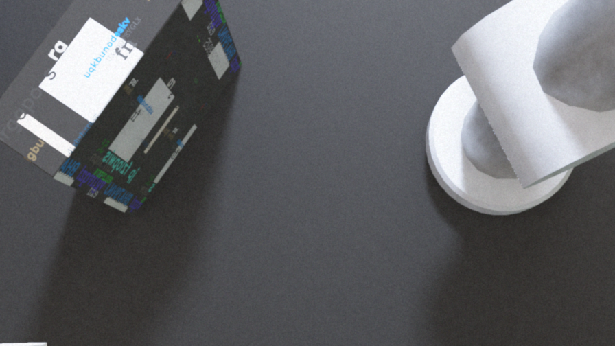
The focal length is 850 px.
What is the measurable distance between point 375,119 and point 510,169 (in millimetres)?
144

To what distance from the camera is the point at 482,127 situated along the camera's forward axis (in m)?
0.633

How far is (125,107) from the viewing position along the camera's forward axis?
583 mm

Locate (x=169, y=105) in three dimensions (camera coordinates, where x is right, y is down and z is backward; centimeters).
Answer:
(-10.8, -5.3, -66.3)

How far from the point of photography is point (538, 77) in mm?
521

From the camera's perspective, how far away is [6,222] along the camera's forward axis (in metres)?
0.762

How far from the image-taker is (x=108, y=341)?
0.742 m

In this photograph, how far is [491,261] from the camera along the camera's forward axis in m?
0.743

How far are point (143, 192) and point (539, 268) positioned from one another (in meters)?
0.352

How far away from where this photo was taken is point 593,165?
0.754m

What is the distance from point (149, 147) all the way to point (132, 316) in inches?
6.37

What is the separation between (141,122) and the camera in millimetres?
629

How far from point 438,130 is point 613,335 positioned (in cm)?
23.2

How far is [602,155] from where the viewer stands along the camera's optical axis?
755mm

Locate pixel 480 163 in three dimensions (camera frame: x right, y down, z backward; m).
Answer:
(0.143, -0.008, -0.701)

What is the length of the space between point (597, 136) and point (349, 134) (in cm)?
29.0

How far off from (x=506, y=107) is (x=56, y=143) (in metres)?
0.289

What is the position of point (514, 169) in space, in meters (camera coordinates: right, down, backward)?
(0.136, -0.002, -0.556)
